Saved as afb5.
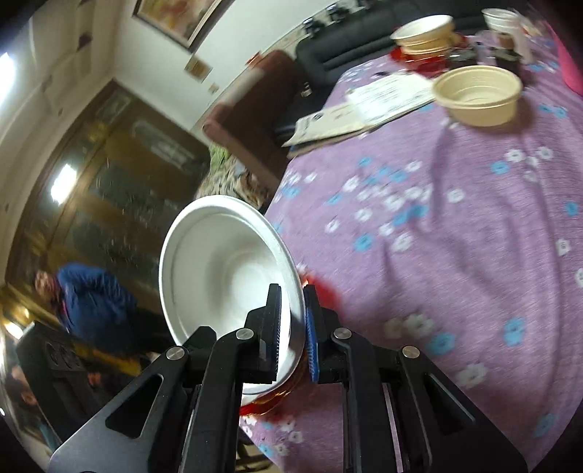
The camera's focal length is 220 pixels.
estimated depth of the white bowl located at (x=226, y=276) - 17.7 cm
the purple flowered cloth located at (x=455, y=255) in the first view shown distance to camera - 16.8 cm
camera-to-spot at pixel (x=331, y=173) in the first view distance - 35.8 cm
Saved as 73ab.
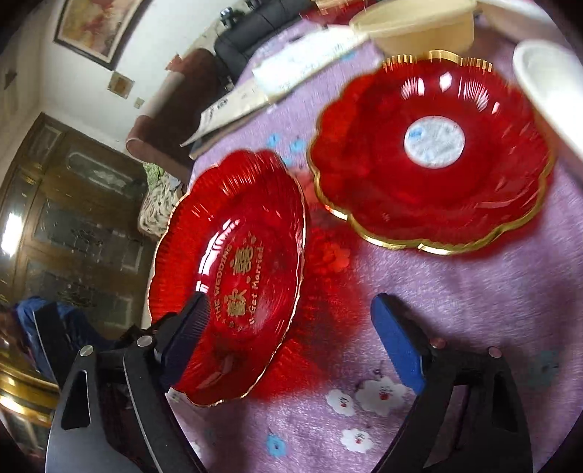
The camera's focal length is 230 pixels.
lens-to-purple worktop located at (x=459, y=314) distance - 8.5 cm
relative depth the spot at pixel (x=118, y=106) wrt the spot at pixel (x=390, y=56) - 152.3 cm
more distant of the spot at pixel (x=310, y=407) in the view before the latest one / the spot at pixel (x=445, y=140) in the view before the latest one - the spot at pixel (x=445, y=140) in the view before the latest one
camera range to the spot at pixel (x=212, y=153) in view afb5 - 249.7 cm
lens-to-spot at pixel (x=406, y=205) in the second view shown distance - 12.0 cm
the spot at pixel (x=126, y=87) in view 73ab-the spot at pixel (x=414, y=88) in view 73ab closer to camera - the spot at pixel (x=414, y=88) in view 73ab
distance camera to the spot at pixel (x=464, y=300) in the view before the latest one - 14.5 cm
